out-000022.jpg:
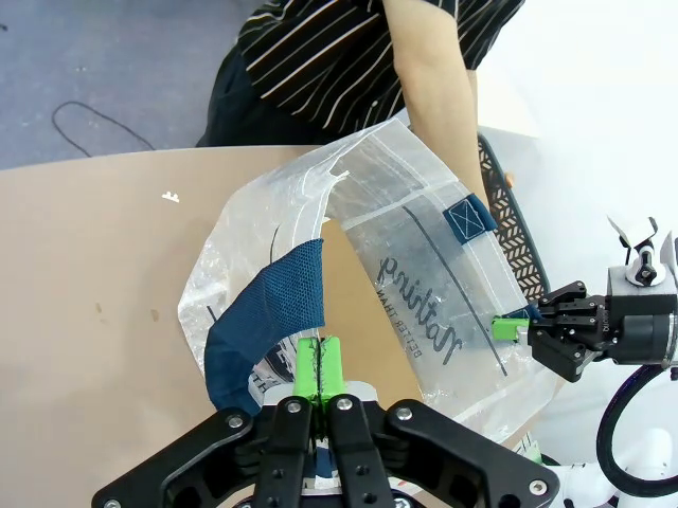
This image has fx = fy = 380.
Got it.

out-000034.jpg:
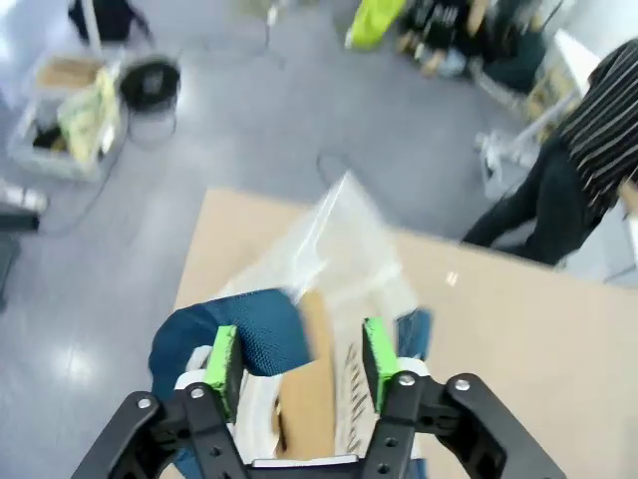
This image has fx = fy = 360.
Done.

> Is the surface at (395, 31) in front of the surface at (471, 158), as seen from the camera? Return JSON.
{"answer": false}
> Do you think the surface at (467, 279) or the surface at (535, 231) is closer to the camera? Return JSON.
{"answer": "surface at (467, 279)"}
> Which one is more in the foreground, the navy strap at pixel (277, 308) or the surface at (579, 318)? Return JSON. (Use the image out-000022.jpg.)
{"answer": "navy strap at pixel (277, 308)"}
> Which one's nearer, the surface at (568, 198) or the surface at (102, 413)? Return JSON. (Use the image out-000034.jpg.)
{"answer": "surface at (568, 198)"}
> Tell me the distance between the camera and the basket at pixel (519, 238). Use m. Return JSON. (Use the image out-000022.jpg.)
{"answer_m": 0.796}
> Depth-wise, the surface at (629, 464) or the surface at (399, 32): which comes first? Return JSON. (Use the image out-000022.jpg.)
{"answer": "surface at (399, 32)"}
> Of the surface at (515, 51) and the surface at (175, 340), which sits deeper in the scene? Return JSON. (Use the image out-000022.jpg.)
{"answer": "surface at (515, 51)"}
